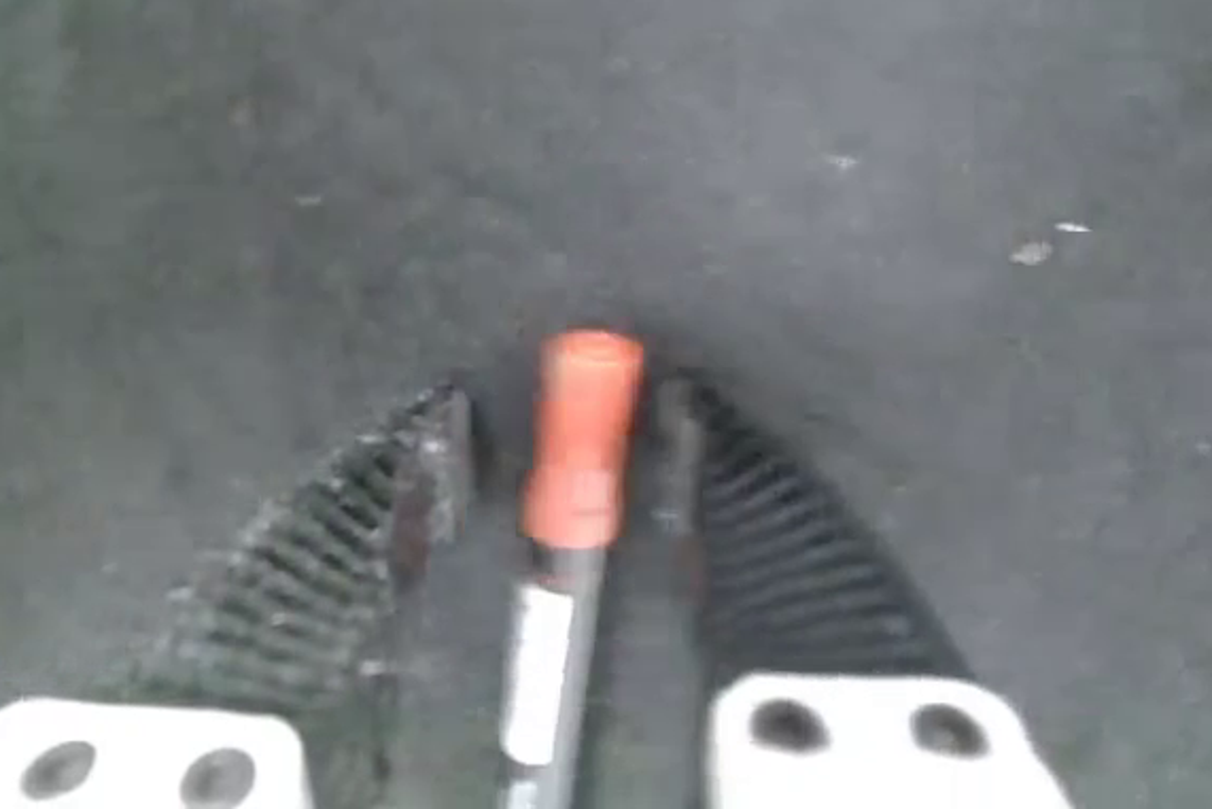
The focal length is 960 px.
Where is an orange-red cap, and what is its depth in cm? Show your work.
Location: (593, 368)
Endpoints: (569, 546), (595, 331)
Apparent span = √((595 - 569)² + (546 - 331)²) = 217 px
Actual span ≈ 2.7 cm
Depth = focal length × actual span / apparent span = 960 × 2.7 / 217 = 11.9 cm
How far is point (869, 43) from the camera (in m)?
0.103
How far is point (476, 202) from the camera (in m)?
0.109
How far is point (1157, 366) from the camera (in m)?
0.118
